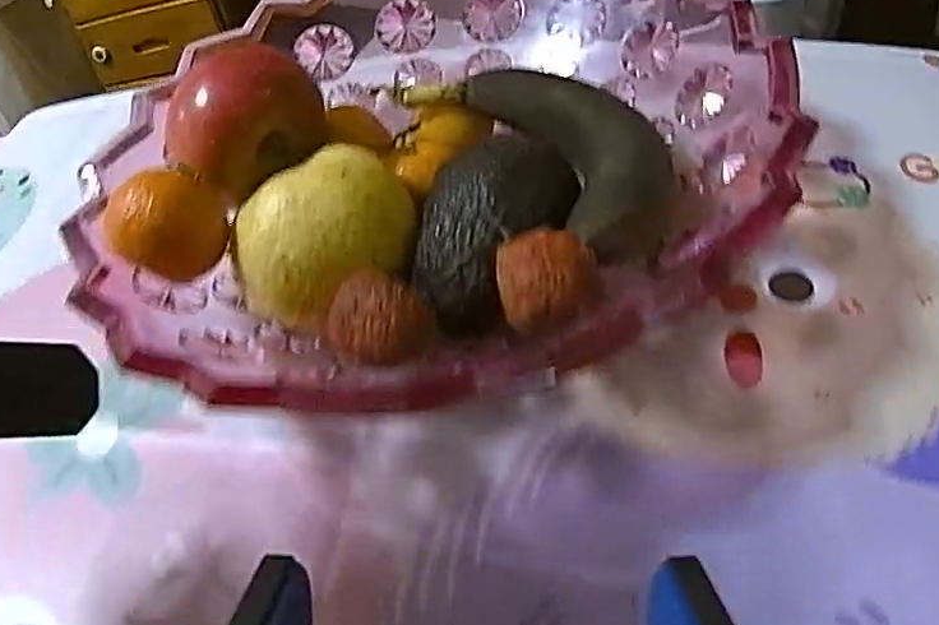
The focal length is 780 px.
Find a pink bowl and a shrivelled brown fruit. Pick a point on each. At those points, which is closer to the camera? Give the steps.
Pink bowl: at (684, 52), depth ≈ 29.2 cm
Shrivelled brown fruit: at (550, 277), depth ≈ 21.4 cm
Depths: 21.4 < 29.2
Closer: shrivelled brown fruit
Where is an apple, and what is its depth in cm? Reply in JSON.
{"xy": [245, 110], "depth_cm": 26.1}
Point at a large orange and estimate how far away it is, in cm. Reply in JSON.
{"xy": [167, 225], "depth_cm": 23.7}
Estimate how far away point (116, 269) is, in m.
0.25
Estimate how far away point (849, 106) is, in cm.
33.2
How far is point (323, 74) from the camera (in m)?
0.35
